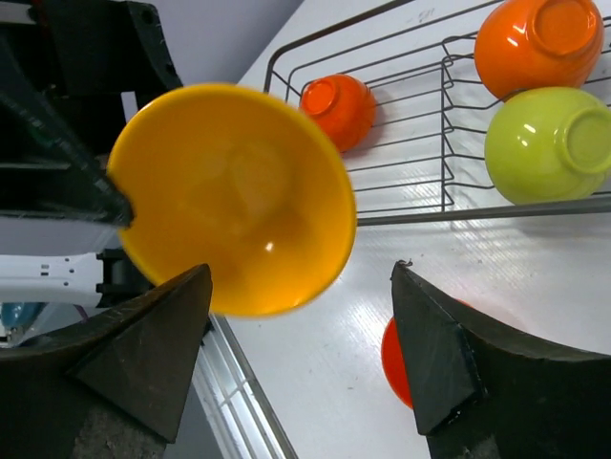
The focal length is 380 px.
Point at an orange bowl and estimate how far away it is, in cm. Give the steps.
Location: (336, 100)
Edge pixels: (317, 79), (366, 133)
Apparent span = sqrt((366 - 317)^2 + (133 - 79)^2) = 73 px
True span ≈ 9.5 cm
Depth = focal length * true span / apparent span = 380 * 9.5 / 73 = 49.5 cm
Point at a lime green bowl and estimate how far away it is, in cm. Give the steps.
Location: (548, 139)
Edge pixels: (547, 88), (547, 201)
Apparent span = 201 - 88 = 113 px
True span ≈ 9.5 cm
Depth = focal length * true span / apparent span = 380 * 9.5 / 113 = 31.9 cm
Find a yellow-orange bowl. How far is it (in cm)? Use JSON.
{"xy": [234, 182], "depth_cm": 18.7}
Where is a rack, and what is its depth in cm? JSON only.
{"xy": [416, 171], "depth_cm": 47.4}
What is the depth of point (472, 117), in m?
0.454
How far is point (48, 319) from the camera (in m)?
0.861
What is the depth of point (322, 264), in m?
0.179
